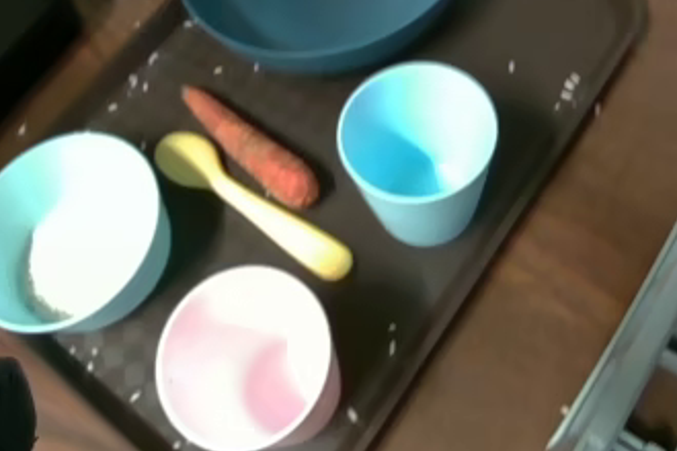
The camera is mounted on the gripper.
Input: Starting from the middle of the photo, should the arm slide right or left to avoid the brown tray at (542, 25)?
A) right
B) left
Output: B
Input: Mirror this picture across its vertical midline: is the brown tray at (542, 25) now left or right of centre?
A) left
B) right
Output: A
